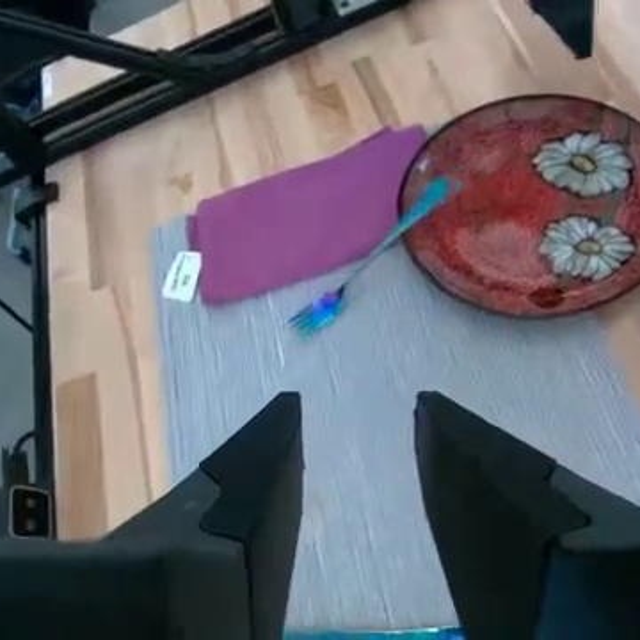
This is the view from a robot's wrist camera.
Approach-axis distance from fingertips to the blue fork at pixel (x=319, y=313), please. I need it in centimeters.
37.6 cm

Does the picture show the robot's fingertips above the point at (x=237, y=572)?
yes

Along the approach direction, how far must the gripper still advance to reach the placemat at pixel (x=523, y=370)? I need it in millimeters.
297 mm

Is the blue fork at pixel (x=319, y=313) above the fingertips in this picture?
yes

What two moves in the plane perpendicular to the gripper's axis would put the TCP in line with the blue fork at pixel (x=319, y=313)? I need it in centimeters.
0.1 cm to the left; 11.4 cm down

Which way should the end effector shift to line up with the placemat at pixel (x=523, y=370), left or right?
right

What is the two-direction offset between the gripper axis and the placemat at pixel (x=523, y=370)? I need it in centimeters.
15.1 cm to the right; 13.0 cm down

